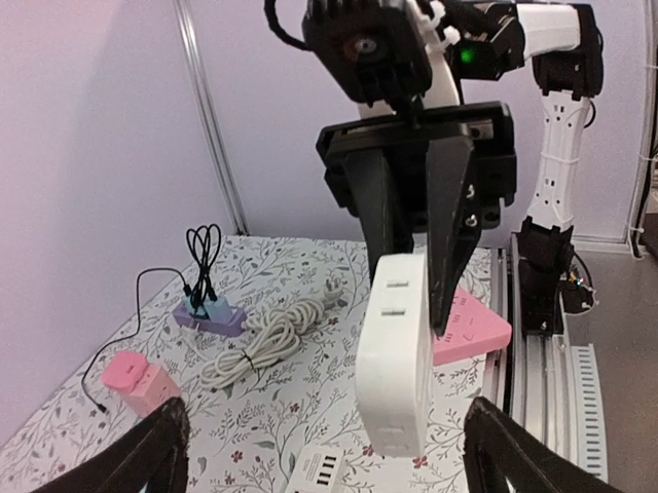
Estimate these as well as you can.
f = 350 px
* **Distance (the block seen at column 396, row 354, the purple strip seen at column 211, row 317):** 56 centimeters
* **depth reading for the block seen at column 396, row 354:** 9 centimeters
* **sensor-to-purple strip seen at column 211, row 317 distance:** 59 centimeters
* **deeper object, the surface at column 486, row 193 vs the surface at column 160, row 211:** the surface at column 160, row 211
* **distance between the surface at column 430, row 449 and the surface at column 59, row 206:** 71 centimeters
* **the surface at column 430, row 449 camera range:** 34 centimeters
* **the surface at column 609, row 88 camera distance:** 47 centimeters
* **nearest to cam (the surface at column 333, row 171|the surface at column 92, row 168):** the surface at column 333, row 171
